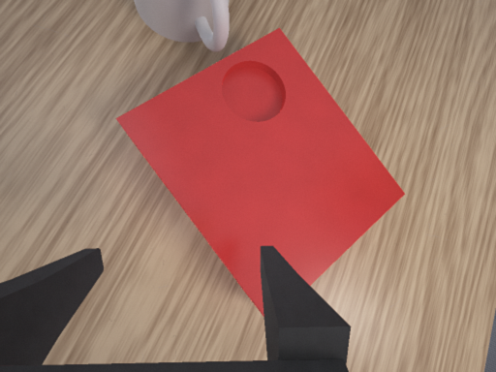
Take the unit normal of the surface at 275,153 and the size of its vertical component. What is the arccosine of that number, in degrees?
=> 0
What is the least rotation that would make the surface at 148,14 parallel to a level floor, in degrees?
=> 89
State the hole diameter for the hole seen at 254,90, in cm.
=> 4.4
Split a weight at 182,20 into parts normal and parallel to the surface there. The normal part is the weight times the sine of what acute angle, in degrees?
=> 0
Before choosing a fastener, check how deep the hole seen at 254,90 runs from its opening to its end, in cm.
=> 0.7
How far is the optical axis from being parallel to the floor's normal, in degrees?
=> 15
